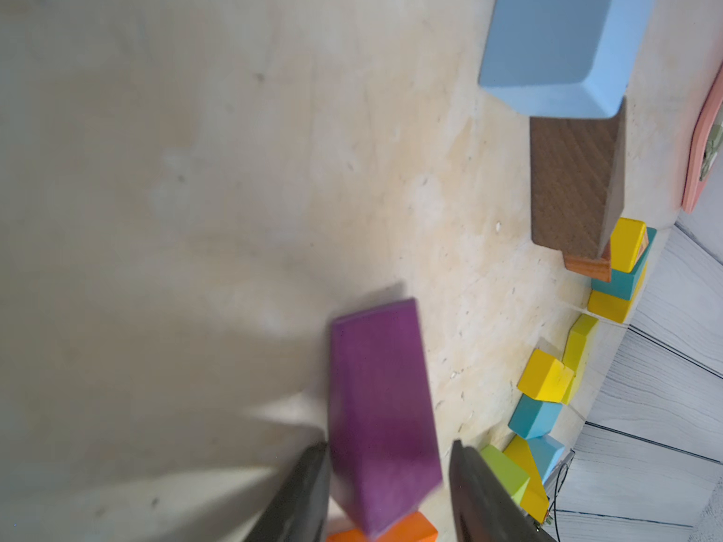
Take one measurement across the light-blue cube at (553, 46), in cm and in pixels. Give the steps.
Real size ~ 3.9 cm
Edge pixels: (486, 45), (638, 49)
Apparent size = sqrt((638 - 486)**2 + (49 - 45)**2) = 152 px
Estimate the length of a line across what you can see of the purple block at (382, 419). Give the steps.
Real size ~ 3.1 cm
Edge pixels: (329, 427), (432, 413)
Apparent size = sqrt((432 - 329)**2 + (427 - 413)**2) = 104 px
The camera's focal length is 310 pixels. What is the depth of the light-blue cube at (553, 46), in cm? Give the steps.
Depth = focal length * real size / apparent size = 310 * 3.9 / 152 = 8.0 cm
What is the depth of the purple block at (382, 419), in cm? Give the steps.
Depth = focal length * real size / apparent size = 310 * 3.1 / 104 = 9.2 cm
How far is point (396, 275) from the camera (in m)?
0.092
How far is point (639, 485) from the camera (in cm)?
64.6
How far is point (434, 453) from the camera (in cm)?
9.6
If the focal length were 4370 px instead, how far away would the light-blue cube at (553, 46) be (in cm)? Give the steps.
Depth = focal length * real size / apparent size = 4370 * 3.9 / 152 = 112.1 cm
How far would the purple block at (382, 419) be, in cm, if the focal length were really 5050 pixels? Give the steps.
Depth = focal length * real size / apparent size = 5050 * 3.1 / 104 = 150.5 cm
